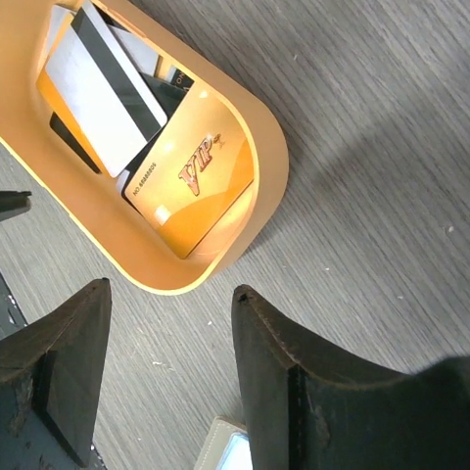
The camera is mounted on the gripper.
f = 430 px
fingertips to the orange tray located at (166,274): 6.7 cm
